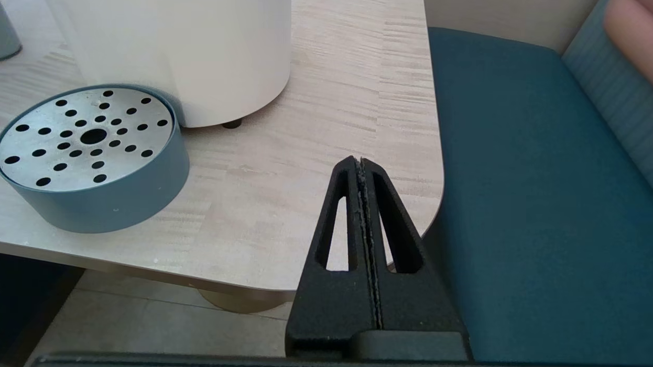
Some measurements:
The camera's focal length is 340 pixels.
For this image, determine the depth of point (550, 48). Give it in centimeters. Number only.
98.1

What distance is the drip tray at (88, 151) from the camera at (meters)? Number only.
0.238

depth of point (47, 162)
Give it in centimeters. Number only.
22.9

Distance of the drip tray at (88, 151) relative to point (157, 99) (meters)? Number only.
0.069

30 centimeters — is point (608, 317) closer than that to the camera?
nope

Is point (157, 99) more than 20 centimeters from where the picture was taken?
yep

